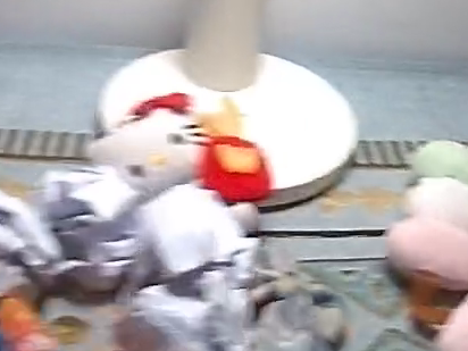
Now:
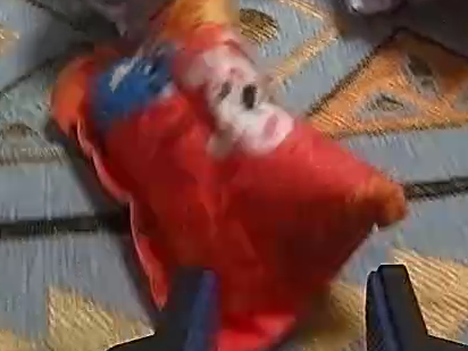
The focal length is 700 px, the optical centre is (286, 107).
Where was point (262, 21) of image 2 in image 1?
[80, 324]
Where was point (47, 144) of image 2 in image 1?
out of view
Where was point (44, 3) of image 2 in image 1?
out of view
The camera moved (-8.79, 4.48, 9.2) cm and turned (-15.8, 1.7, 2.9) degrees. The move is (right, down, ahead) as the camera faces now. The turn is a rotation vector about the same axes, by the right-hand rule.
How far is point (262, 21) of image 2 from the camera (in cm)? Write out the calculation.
Same point in image 1: (80, 324)
Lens distortion: too large to triangulate
Depth ≈ 20.7 cm
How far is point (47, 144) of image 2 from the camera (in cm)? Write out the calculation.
Same point in image 1: out of view, so can't triangulate
Depth ≈ 16.4 cm
